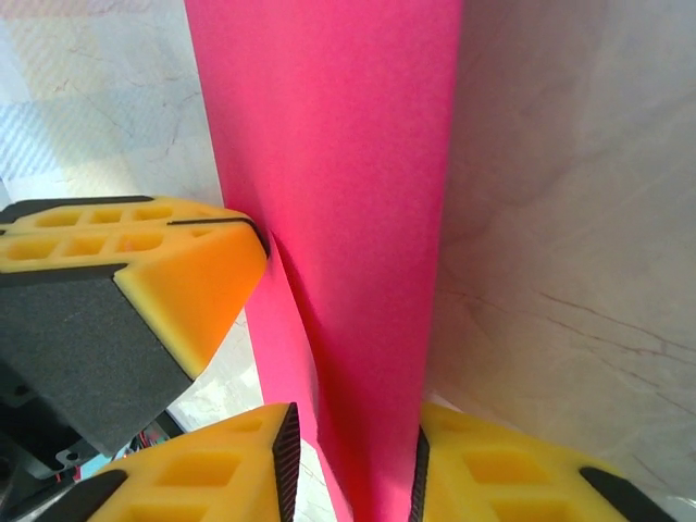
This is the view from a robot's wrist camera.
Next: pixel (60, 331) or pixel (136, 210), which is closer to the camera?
Pixel (60, 331)
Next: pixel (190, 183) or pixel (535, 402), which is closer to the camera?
Pixel (535, 402)
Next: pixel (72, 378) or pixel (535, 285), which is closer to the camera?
Pixel (535, 285)
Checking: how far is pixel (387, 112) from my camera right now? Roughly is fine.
7 cm
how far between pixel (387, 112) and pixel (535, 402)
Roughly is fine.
6 cm
